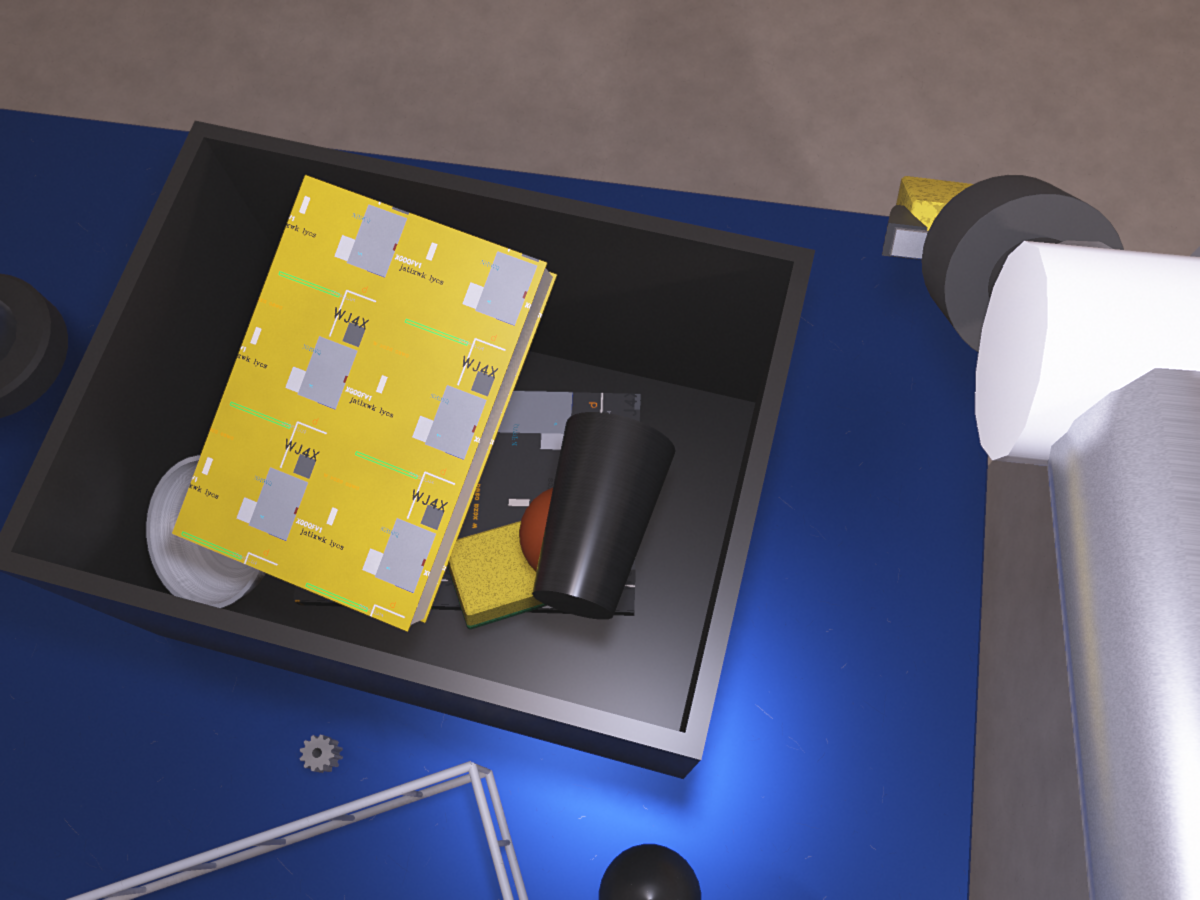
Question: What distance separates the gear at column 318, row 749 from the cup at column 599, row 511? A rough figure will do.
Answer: about 29 cm

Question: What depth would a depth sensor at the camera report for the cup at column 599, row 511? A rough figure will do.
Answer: about 61 cm

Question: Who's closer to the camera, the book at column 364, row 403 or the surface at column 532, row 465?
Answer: the book at column 364, row 403

